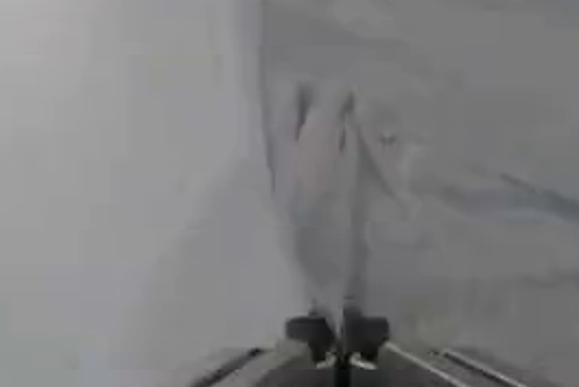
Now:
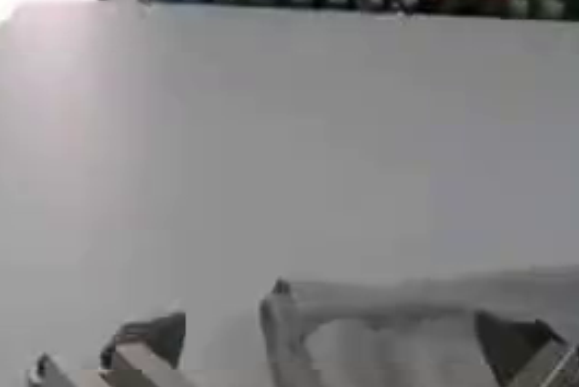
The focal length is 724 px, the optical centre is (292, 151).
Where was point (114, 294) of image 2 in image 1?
[57, 47]
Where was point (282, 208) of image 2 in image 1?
[243, 7]
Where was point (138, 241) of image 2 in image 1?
[90, 4]
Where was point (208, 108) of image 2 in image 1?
out of view
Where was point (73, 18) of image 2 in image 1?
out of view
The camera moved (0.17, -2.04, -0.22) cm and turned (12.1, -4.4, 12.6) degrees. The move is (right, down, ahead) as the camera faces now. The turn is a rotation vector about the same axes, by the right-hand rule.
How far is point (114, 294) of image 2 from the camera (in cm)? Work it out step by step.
Match in image 1: (57, 47)
Lens distortion: small
Corrected for the turn = (57, 47) rotated by (-12.1, 4.4, -12.6) degrees = (117, 247)
Parallax in y = 247 − 294 = -47 px
Pixels from centre = 247 − 151 = 96 px
Depth = (focal length × move down − pixels from centre × move ahead) ÷ parallax = (724 × (-2.04) − 96 × (-0.22)) ÷ (-47) = (-1476.96 − (-21.12)) ÷ (-47) = -1455.84 ÷ (-47) = 31.0 cm
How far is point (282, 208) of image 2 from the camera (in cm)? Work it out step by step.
Match in image 1: (243, 7)
Lens distortion: small
Corrected for the turn = (243, 7) rotated by (-12.1, 4.4, -12.6) degrees = (286, 169)
Parallax in y = 169 − 208 = -39 px
Pixels from centre = 169 − 151 = 18 px
Depth = (focal length × move down − pixels from centre × move ahead) ÷ parallax = (724 × (-2.04) − 18 × (-0.22)) ÷ (-39) = (-1476.96 − (-3.96)) ÷ (-39) = -1473 ÷ (-39) = 37.8 cm
